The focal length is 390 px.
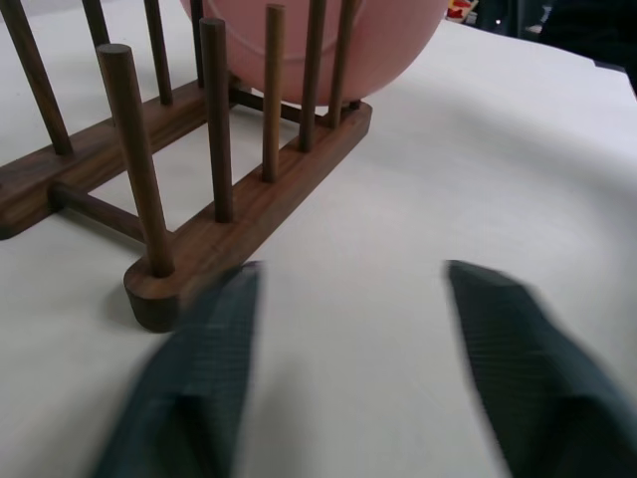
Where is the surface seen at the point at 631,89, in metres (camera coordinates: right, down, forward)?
(0.349, -0.170, 0.432)

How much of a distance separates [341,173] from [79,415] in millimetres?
180

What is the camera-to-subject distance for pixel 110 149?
21.3 cm

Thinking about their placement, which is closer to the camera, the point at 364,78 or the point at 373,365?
the point at 373,365

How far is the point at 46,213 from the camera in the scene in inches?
7.32

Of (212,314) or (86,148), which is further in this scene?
(86,148)

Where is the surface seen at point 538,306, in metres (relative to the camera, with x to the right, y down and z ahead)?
(0.043, 0.013, 0.076)

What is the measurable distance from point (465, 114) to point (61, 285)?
31.2cm

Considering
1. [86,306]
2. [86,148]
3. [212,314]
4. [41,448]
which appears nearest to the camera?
[212,314]

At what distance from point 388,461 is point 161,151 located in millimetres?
211

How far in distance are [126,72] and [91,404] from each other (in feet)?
0.330

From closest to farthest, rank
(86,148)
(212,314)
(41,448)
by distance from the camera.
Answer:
(212,314) < (41,448) < (86,148)

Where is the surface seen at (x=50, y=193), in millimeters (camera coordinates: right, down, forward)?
(-129, -23, 187)

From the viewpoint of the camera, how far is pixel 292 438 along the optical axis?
4.73 inches

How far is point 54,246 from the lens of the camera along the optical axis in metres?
0.172

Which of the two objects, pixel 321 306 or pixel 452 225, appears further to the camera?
pixel 452 225

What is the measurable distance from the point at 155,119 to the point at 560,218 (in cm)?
25.2

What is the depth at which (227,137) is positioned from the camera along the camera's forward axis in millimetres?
151

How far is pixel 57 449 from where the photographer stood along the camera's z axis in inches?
4.44

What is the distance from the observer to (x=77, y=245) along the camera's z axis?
175mm

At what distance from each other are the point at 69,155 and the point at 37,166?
0.016 m

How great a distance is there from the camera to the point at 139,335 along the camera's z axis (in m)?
0.145

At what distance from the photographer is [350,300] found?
0.551 feet
